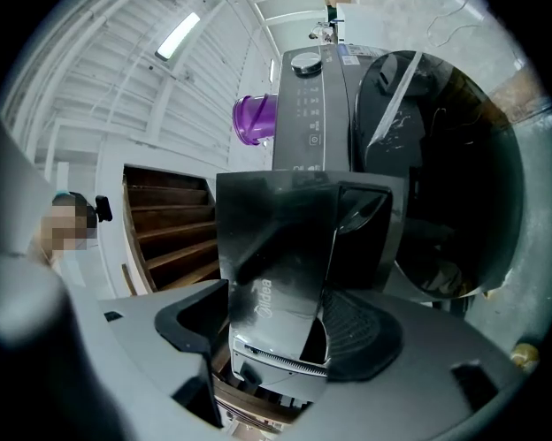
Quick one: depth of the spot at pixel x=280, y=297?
3.2 inches

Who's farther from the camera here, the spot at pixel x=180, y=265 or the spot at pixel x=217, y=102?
the spot at pixel x=217, y=102

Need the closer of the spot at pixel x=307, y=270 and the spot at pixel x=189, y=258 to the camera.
the spot at pixel x=307, y=270

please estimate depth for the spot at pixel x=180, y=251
48.6 inches

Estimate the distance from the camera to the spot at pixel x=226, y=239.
3.6 inches

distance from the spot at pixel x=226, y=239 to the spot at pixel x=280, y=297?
2.1 inches

